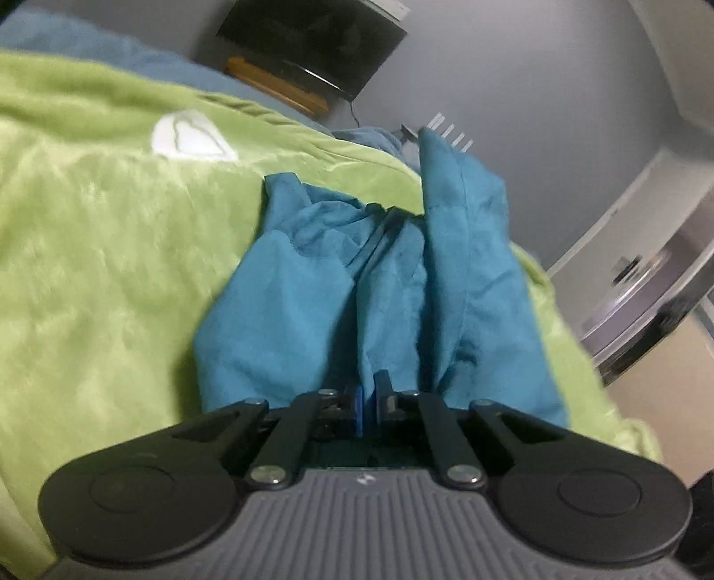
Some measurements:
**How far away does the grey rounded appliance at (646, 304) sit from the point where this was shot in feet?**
Roughly 5.0 feet.

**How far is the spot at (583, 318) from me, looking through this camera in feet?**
Roughly 6.9 feet.

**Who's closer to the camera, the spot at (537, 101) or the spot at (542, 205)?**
The spot at (537, 101).

